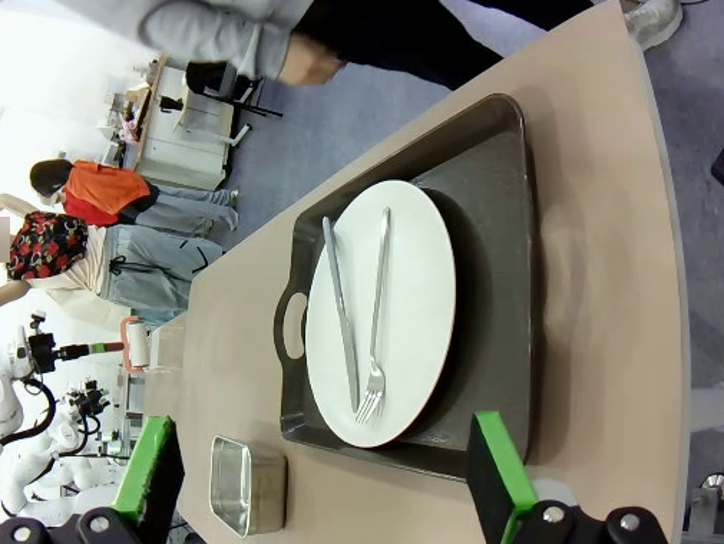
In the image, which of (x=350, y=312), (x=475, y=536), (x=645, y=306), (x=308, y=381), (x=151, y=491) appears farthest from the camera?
(x=308, y=381)

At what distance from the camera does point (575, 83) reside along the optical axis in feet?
1.172

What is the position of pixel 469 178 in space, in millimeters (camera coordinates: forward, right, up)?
(446, 94, 82)

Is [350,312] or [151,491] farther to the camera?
[350,312]

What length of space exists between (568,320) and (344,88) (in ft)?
8.477

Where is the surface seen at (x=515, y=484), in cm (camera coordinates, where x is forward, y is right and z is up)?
(10.4, 3.4, -4.6)

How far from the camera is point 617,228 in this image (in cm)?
31.2

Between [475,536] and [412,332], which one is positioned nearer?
[475,536]

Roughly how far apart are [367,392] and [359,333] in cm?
6.4

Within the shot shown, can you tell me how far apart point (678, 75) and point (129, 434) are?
4.136 m

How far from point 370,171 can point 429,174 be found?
0.075m

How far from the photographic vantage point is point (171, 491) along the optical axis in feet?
0.380

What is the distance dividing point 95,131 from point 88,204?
3.735 feet

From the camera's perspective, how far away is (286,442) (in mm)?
669

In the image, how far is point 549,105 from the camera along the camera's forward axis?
14.83 inches

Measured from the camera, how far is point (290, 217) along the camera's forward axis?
78.2 cm

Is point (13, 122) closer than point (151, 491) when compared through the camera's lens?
No

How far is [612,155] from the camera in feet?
1.058

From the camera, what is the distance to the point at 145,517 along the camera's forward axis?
0.097 m

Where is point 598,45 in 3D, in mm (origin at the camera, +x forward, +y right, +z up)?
(340, 180, 171)

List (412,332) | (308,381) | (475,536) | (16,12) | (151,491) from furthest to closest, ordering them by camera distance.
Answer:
(16,12) → (308,381) → (412,332) → (475,536) → (151,491)

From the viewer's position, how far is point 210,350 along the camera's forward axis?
104.7 centimetres

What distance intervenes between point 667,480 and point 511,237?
0.213 meters
